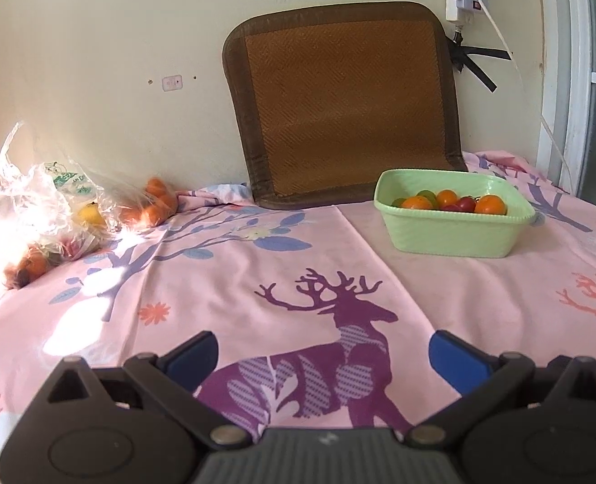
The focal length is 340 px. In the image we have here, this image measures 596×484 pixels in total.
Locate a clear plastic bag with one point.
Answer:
[44,212]

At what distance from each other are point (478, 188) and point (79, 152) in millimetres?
648

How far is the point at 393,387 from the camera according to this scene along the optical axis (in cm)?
18.9

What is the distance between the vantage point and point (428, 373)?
0.632 feet

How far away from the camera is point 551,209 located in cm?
41.4

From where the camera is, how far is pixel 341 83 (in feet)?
1.64

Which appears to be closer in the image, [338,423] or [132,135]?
[338,423]

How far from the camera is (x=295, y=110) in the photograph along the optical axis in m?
0.51

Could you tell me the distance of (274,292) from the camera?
11.62 inches

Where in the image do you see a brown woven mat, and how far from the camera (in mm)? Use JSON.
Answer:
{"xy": [347, 103], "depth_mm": 514}

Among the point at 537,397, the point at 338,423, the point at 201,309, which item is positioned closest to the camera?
the point at 537,397

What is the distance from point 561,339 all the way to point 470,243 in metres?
0.13

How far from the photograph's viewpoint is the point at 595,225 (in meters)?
0.35

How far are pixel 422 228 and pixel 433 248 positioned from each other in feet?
0.09

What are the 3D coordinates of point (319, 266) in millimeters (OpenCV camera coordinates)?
(21, 24, 326)

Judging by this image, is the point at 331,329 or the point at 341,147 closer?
the point at 331,329

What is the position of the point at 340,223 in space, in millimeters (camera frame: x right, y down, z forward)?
(53, -23, 415)

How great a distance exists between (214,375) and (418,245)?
8.95 inches

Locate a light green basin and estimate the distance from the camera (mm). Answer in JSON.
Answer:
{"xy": [451, 239], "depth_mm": 304}

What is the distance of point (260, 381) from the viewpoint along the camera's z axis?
0.20 metres
